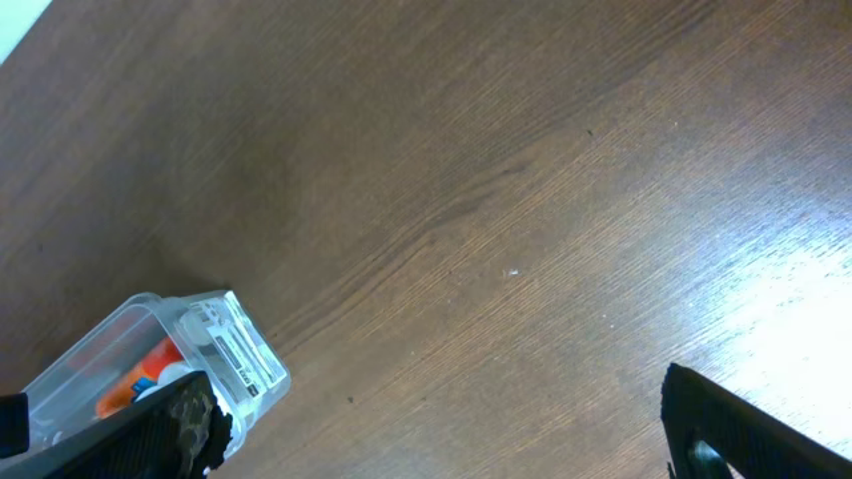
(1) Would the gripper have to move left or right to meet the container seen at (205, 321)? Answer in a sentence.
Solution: From the hand's current position, the container is to the left.
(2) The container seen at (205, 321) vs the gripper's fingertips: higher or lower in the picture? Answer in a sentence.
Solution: The container seen at (205, 321) is higher in the picture.
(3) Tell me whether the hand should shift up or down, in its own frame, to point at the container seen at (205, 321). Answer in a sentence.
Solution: To aim directly at the container seen at (205, 321), the end effector must shift, in its own frame, down.
